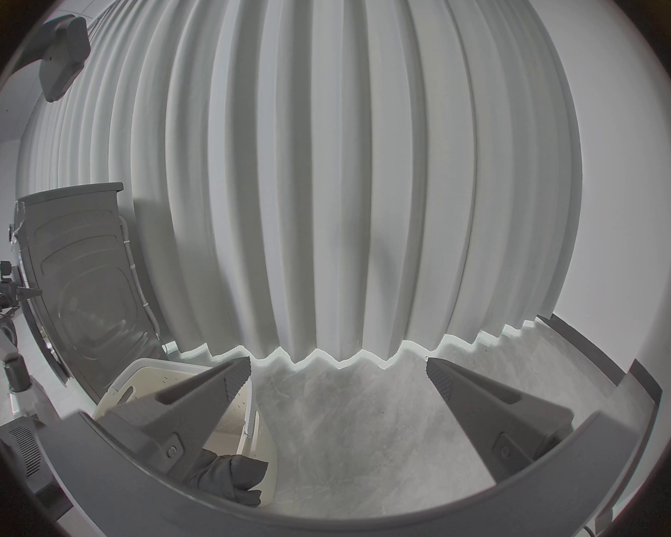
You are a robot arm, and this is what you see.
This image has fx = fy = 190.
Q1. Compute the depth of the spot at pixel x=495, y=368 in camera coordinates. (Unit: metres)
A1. 0.66 m or so.

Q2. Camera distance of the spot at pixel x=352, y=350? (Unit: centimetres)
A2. Its depth is about 81 cm.

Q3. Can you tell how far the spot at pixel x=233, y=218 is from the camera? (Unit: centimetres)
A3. About 57 cm from the camera.

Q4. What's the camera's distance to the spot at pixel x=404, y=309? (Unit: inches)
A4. That's 29 in.

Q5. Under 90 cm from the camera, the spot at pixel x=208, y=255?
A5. yes

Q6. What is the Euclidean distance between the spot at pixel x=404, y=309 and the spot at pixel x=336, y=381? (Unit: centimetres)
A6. ~41 cm

